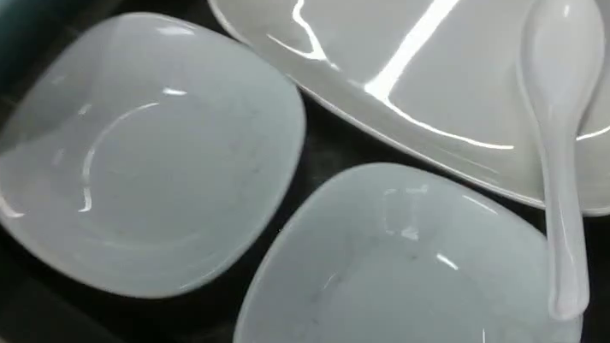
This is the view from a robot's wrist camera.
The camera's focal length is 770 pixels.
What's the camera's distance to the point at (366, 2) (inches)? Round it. Around 16 in.
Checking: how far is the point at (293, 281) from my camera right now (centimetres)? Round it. Around 32 cm.
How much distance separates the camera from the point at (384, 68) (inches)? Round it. Around 15 in.
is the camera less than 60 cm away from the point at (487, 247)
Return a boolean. True
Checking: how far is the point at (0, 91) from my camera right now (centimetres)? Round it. Around 38 cm.
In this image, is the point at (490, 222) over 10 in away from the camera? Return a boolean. True
